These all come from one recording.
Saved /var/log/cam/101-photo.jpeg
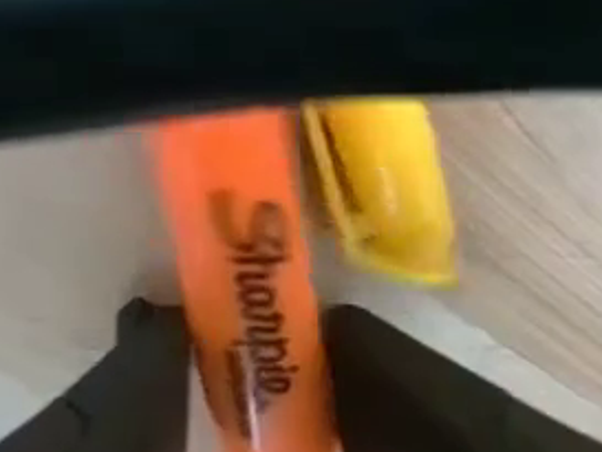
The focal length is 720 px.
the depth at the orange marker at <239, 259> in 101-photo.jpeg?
0.088 m.
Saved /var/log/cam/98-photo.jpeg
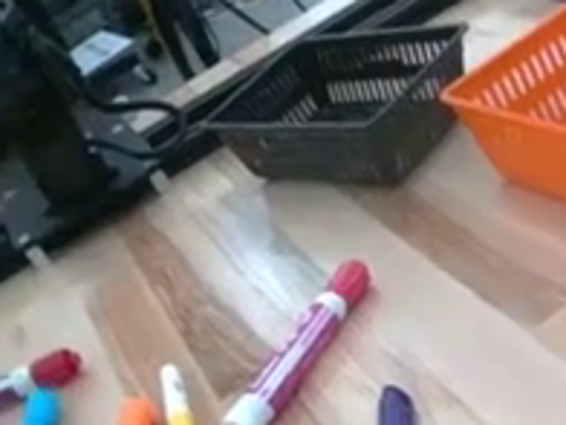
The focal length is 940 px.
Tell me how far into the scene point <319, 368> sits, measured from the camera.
0.456 m.
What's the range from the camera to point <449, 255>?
0.490 m.
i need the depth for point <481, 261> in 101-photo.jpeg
0.107 m.
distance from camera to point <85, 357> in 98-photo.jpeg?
0.564 m.
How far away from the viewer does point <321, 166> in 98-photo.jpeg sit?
0.598 m.
